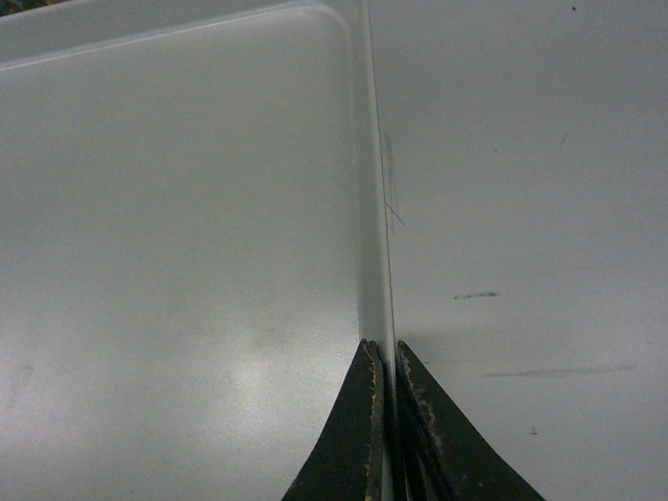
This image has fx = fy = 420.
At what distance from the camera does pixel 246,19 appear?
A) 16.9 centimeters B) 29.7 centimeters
A
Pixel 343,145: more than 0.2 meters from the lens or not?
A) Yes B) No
B
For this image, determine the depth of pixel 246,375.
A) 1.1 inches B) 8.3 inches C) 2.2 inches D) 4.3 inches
D
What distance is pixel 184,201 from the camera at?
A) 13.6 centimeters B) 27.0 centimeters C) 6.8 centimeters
A
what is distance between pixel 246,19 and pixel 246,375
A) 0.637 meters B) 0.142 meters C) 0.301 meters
B
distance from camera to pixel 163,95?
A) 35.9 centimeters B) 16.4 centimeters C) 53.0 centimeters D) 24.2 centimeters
B
